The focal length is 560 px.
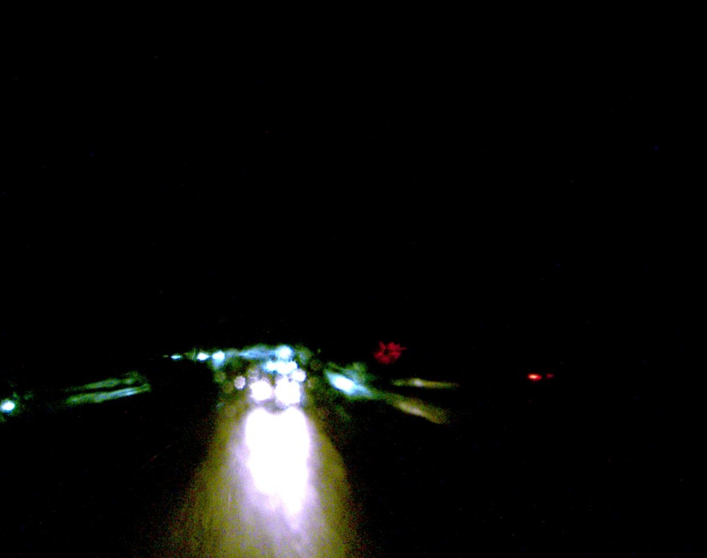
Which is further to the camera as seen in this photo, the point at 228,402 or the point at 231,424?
the point at 228,402

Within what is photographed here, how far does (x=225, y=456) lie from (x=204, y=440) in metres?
2.09

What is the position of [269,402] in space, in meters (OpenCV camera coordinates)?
(-3.10, 4.81, 21.85)

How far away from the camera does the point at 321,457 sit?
9836mm

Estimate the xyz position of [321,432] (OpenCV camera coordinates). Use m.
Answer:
(-0.64, 3.60, 13.22)

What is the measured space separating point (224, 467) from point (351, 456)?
2428 millimetres

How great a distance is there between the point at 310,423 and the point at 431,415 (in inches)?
175

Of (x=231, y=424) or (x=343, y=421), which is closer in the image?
(x=231, y=424)

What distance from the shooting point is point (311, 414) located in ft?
57.2

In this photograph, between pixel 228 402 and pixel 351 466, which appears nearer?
pixel 351 466

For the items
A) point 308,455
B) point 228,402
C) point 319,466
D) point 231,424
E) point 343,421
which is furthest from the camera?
point 228,402

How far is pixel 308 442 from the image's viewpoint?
11.5 m

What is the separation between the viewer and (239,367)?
5879cm

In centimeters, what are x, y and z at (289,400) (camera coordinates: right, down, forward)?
(-234, 479, 2230)

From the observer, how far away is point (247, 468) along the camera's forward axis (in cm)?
857

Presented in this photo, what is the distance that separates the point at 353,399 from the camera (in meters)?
22.2

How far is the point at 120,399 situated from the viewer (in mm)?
22248

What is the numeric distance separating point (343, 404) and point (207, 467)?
38.7ft

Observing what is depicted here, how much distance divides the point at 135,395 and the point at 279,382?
21.9 ft

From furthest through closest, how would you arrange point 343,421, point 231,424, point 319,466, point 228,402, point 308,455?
point 228,402 > point 343,421 > point 231,424 > point 308,455 > point 319,466

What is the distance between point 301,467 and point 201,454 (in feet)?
7.11

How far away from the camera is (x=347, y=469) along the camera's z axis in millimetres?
8825

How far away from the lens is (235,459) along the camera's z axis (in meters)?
9.35
